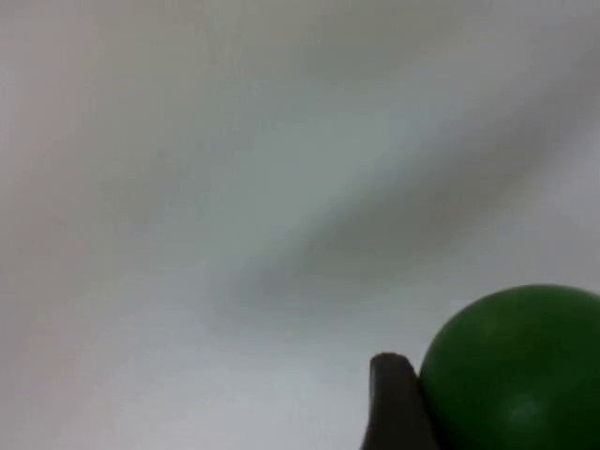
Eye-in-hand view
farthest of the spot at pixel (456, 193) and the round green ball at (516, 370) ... The spot at pixel (456, 193).
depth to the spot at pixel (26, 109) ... 19.1 cm.
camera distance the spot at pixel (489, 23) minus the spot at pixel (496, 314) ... 9.2 cm.
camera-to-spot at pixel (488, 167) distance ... 19.2 cm.
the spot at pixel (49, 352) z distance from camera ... 19.6 cm.
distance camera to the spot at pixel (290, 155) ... 19.2 cm.
